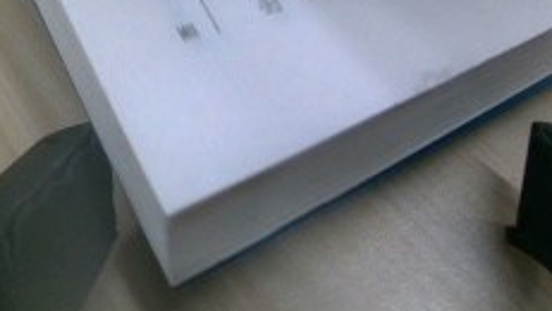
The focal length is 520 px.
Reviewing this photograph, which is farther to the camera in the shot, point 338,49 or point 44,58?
point 44,58

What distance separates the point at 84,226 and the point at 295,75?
40 millimetres

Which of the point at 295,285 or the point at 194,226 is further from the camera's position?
the point at 295,285

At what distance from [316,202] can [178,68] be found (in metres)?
0.037

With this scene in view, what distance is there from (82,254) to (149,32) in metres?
0.037

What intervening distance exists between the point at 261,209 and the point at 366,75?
2.8 cm

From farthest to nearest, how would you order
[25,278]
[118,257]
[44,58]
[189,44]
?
[44,58] > [118,257] > [189,44] > [25,278]

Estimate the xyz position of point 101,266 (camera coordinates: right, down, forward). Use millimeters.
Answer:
(-32, 20, 95)

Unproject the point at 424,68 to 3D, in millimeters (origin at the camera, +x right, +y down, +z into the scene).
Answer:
(25, -15, 87)

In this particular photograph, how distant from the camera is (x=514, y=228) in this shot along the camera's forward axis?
4.08 inches

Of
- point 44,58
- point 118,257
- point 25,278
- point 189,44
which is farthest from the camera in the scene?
point 44,58

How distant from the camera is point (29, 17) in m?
0.134

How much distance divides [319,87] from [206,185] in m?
0.024

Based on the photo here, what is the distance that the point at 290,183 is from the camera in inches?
3.35

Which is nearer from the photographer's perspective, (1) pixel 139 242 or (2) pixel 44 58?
(1) pixel 139 242

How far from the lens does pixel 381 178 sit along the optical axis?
4.34 inches

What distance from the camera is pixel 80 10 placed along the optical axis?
0.085m

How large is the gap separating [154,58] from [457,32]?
0.174ft

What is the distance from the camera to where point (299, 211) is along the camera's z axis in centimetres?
9.9

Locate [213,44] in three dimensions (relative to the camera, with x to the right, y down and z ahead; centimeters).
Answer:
(-1.0, -1.8, 8.5)

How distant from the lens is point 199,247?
0.086 metres

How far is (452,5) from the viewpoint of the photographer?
94 mm

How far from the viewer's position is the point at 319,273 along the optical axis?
0.102m
